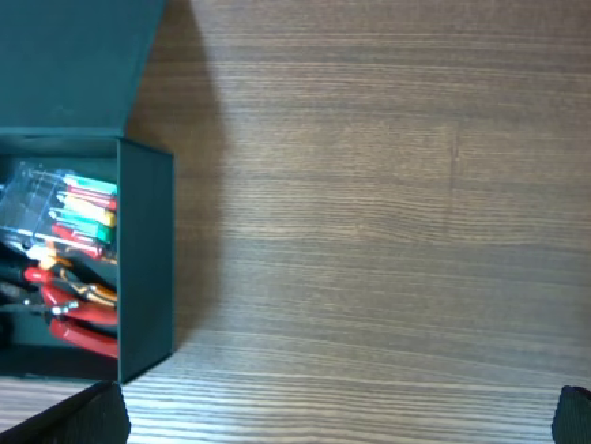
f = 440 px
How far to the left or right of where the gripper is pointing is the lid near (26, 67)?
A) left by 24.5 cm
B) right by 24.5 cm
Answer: A
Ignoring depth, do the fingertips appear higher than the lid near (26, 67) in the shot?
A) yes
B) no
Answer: B
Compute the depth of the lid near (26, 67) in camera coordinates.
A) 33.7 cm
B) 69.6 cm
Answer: A
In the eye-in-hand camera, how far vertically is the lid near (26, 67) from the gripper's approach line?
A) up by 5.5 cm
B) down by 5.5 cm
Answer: A
